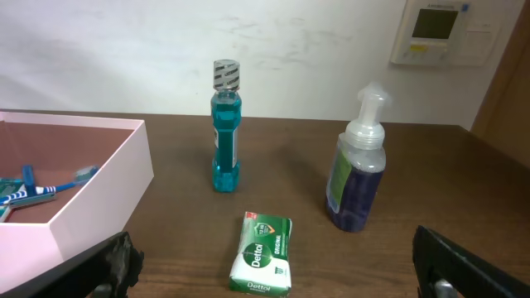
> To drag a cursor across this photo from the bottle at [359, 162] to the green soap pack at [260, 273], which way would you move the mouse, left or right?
Left
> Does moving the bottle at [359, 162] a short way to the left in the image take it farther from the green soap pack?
No
